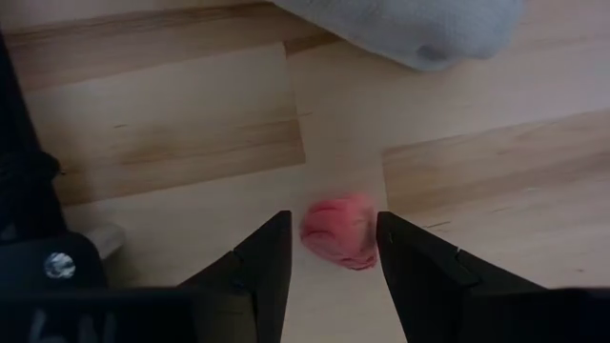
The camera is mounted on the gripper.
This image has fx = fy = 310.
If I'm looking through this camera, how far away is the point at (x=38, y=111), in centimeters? approximately 11.7 cm
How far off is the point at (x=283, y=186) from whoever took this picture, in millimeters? approximately 123 mm
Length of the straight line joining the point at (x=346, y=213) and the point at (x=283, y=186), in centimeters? approximately 2.8 cm
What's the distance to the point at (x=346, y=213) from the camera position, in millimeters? approximately 111 mm
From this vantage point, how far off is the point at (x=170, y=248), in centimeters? approximately 12.7 cm
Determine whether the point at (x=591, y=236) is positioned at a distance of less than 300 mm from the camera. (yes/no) yes
